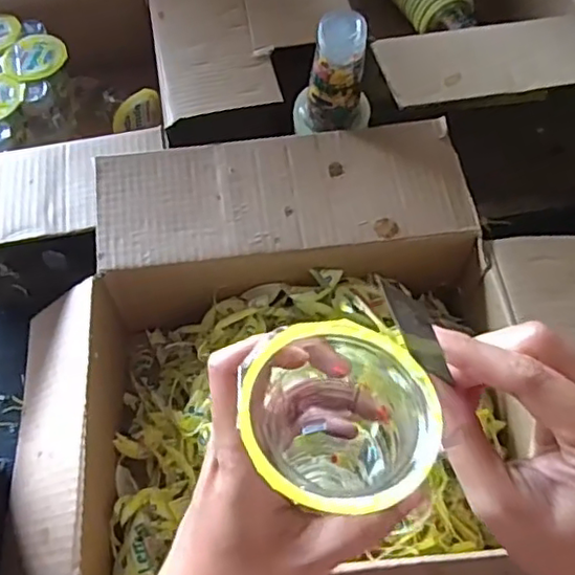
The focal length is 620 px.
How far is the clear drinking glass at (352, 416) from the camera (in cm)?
27.3
